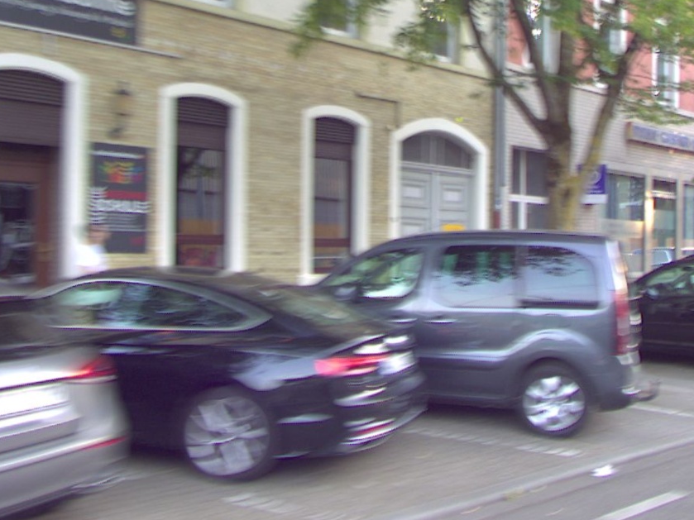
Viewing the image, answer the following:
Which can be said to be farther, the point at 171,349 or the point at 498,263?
the point at 498,263

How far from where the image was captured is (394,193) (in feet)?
46.8

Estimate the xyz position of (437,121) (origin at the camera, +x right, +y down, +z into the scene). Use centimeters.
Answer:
(163, -241, 1487)

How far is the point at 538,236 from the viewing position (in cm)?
738

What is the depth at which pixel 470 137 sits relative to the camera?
15.5 m

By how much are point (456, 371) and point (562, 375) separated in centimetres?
94

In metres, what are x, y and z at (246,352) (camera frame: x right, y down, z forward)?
(-0.69, 0.61, 5.62)

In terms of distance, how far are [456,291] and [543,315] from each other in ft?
2.71

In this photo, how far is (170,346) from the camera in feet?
19.0

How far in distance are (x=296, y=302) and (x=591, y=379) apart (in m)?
2.86

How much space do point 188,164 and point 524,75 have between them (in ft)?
32.2

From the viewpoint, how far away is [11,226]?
1221 centimetres

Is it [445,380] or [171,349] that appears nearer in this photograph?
[171,349]

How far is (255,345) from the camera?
5644 millimetres

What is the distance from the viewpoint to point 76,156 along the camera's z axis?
10.5m

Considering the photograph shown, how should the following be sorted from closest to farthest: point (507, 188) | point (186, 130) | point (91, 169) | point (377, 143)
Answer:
point (91, 169) → point (186, 130) → point (377, 143) → point (507, 188)

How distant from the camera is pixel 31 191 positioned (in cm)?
1099

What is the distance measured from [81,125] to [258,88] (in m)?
2.88

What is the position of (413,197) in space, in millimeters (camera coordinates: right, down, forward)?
(1183, -1089, 14765)

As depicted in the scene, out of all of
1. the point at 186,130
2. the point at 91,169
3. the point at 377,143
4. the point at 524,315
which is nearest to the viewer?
the point at 524,315

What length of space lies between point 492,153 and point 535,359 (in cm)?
898

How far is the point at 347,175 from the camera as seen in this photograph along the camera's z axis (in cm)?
1414

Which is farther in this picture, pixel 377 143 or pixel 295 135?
pixel 377 143
